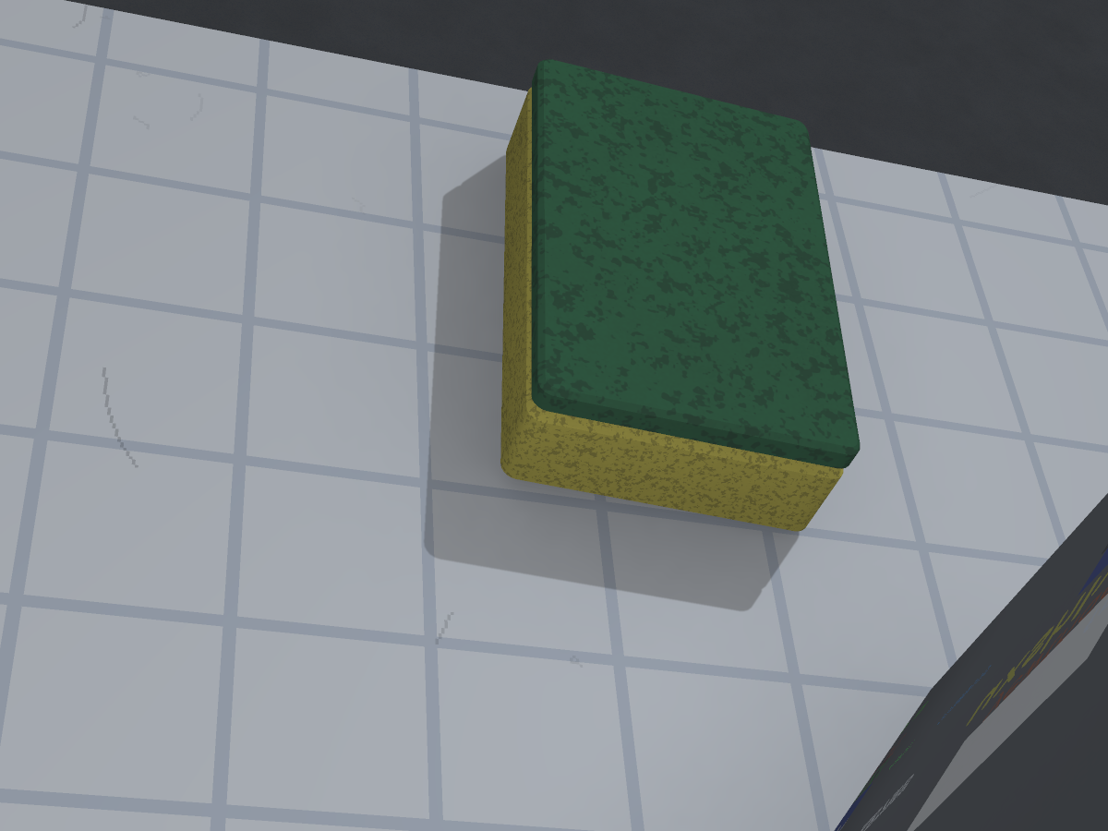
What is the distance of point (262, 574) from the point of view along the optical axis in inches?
10.66

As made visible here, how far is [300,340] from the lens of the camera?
30.6 cm

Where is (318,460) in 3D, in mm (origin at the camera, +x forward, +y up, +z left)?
(289, -8, 41)

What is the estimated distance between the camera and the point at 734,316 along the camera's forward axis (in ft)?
1.002

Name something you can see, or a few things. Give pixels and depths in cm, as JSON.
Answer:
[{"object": "sponge", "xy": [669, 304], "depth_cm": 30.2}]

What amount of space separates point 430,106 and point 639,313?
89mm

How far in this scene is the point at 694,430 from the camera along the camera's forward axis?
28.7cm

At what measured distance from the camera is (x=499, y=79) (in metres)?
1.410

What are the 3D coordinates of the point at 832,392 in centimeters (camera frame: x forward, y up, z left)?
(30.0, 0.4, -5.0)

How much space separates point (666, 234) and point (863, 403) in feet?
0.193

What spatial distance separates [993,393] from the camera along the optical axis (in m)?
0.355

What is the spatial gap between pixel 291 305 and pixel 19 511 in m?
0.068

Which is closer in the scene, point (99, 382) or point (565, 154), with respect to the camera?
point (99, 382)

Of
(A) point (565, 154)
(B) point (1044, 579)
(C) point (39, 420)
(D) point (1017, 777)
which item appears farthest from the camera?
(A) point (565, 154)

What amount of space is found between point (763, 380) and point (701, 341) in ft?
0.043

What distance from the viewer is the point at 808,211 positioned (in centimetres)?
33.2

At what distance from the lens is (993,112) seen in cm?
161.1

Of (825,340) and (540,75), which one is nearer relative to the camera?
(825,340)
